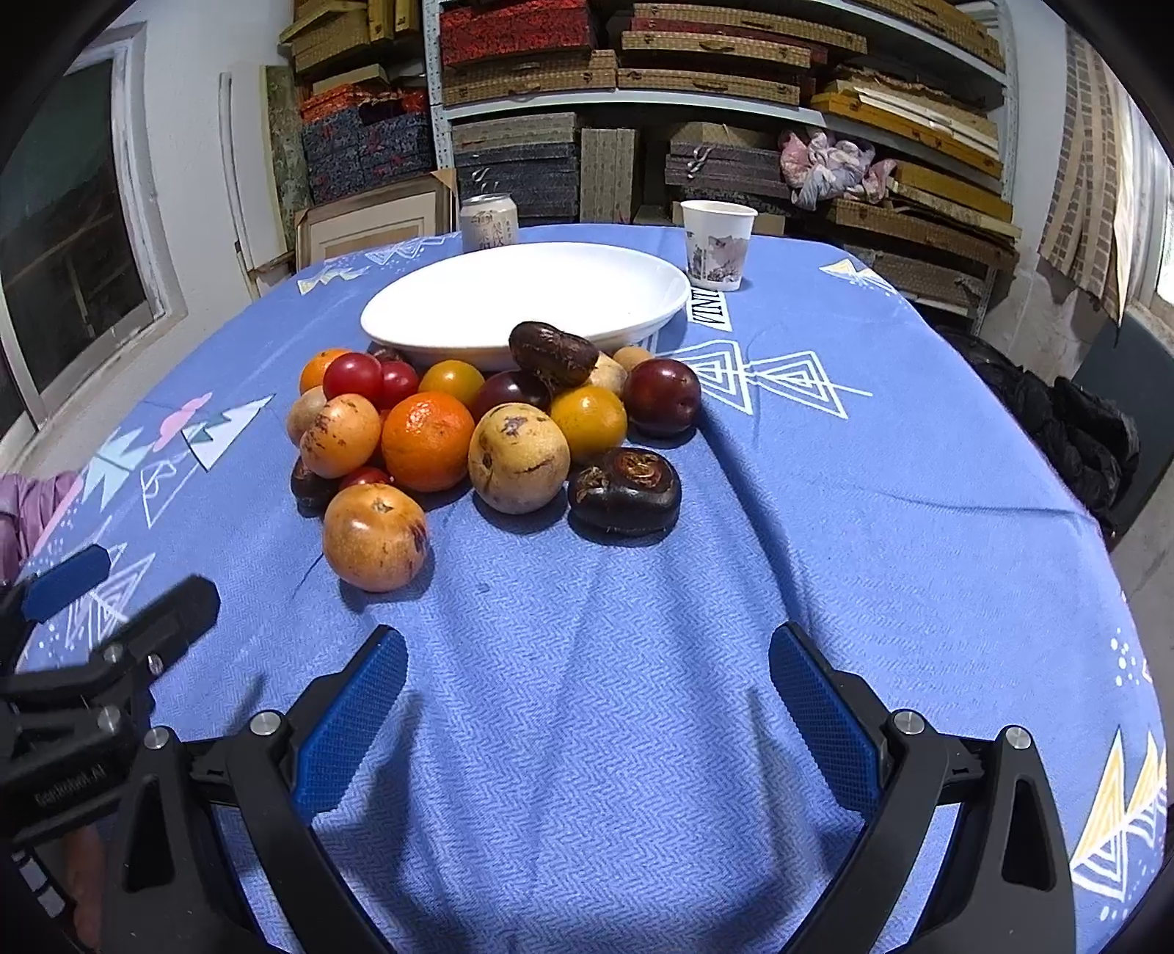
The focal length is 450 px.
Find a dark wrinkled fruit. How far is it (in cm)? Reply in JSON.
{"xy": [629, 494], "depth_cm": 17.4}
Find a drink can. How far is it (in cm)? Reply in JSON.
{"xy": [486, 216], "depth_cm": 40.0}
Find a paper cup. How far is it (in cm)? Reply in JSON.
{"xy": [715, 227], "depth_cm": 34.2}
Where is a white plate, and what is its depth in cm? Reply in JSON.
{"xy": [462, 306], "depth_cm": 35.9}
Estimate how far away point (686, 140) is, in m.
1.012
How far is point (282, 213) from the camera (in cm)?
110.9
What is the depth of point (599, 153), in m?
1.069
